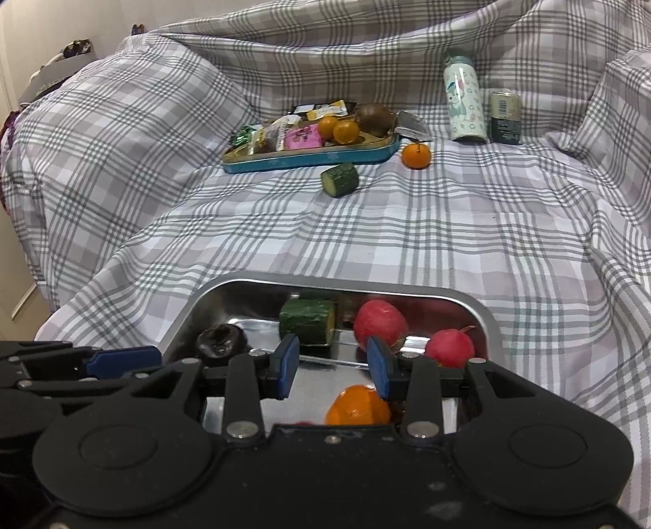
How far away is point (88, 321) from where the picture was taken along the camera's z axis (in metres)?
0.216

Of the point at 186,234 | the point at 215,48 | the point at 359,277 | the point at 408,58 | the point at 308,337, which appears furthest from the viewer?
the point at 215,48

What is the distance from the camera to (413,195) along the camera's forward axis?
0.352 m

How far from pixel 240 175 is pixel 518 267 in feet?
1.383

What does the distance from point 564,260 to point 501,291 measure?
0.287 ft

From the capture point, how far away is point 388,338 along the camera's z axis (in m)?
0.208

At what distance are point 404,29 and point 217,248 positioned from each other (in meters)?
0.517

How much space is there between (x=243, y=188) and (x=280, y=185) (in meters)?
0.065

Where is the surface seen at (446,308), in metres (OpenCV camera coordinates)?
(0.091, 0.033, 0.218)

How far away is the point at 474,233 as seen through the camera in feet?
0.915

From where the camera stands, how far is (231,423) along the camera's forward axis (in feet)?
0.189

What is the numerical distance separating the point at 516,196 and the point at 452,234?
0.405ft

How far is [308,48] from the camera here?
48.7cm

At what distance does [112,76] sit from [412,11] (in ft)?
1.951

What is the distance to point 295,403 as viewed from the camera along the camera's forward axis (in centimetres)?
21.1

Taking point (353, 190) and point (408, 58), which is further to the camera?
point (408, 58)

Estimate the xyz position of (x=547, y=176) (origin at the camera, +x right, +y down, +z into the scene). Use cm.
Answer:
(30.5, -12.2, 33.1)

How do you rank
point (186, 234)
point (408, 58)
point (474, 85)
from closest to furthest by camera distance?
point (186, 234)
point (474, 85)
point (408, 58)

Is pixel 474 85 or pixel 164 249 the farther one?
pixel 474 85

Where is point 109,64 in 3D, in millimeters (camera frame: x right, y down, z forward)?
(-477, -437, 440)

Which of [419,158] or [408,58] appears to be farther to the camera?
[408,58]

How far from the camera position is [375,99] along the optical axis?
569mm

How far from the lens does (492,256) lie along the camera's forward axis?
252 millimetres
